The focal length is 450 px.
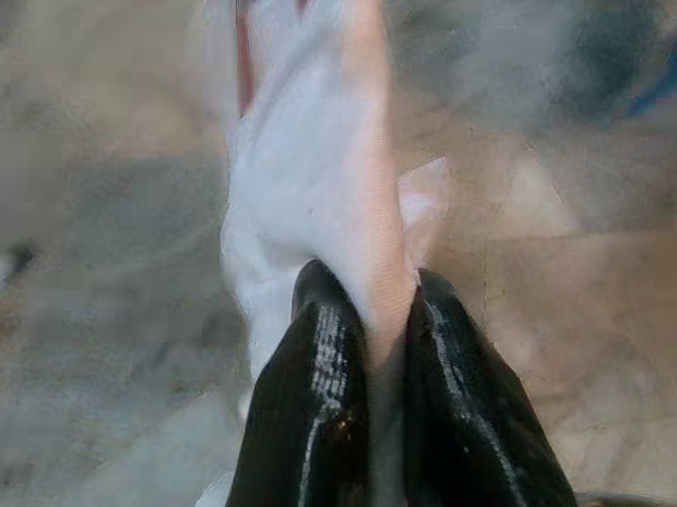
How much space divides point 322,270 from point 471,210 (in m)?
0.700

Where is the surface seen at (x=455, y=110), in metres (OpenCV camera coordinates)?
(0.210, -0.256, 0.784)

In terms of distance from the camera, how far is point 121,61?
0.759 meters

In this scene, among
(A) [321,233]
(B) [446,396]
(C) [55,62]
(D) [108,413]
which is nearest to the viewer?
(B) [446,396]

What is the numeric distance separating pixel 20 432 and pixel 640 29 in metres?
1.268

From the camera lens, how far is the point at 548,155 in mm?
798

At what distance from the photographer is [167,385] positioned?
60.7 centimetres

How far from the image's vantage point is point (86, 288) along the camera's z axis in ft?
2.023

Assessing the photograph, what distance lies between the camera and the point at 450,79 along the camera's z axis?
2.612 ft

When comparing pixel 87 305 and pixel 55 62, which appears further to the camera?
pixel 55 62

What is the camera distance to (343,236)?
0.076 m

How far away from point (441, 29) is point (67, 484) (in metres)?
0.927

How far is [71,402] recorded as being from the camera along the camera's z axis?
58.5 centimetres

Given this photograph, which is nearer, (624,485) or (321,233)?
(321,233)

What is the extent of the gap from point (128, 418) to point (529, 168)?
0.752 meters

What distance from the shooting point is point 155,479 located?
0.581 m

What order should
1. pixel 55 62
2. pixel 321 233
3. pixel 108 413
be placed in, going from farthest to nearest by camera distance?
pixel 55 62 → pixel 108 413 → pixel 321 233

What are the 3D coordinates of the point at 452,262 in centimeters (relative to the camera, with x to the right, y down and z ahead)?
(18.3, 1.4, 70.6)

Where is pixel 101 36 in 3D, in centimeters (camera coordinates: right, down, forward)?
(-41.4, -37.9, 77.1)

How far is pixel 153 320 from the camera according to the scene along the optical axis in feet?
2.039

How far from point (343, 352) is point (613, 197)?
90.9cm

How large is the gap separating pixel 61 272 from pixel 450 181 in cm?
60.7

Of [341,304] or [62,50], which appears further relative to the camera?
[62,50]
